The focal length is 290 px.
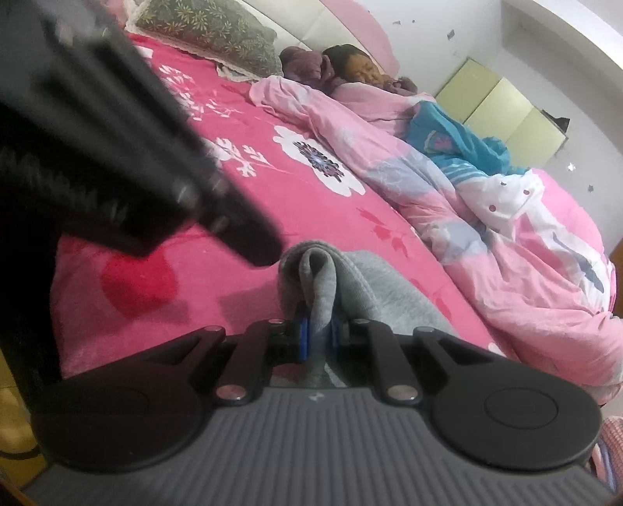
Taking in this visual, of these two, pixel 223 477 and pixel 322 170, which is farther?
pixel 322 170

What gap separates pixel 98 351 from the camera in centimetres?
9.7

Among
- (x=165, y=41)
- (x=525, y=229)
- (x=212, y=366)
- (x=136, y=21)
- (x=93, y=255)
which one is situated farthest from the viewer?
(x=525, y=229)

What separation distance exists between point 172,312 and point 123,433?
113mm

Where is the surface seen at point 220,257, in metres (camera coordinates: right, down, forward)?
(-0.067, 0.012, 0.197)

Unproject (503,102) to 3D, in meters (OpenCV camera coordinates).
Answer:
(1.456, -1.077, 1.737)

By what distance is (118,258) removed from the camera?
140mm

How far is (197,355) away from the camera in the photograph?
0.069m

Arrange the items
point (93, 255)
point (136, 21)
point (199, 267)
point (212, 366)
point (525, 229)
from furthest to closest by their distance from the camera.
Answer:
point (525, 229), point (136, 21), point (199, 267), point (93, 255), point (212, 366)

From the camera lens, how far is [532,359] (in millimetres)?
500

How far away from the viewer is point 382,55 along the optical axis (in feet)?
4.385

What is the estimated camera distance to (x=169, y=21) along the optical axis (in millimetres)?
446

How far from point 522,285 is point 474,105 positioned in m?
1.905

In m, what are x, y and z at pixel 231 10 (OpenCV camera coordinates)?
(-0.216, -0.590, 0.552)

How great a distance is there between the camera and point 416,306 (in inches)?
9.68

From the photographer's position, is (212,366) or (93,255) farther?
(93,255)

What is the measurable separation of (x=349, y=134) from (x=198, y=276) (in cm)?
60.1

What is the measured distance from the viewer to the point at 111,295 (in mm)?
122

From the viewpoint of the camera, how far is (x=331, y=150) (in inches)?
27.62

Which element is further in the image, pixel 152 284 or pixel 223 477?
pixel 152 284

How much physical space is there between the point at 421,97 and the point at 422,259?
0.710 m

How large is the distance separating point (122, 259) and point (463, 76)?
8.619 feet

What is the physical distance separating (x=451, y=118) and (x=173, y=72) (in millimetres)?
797
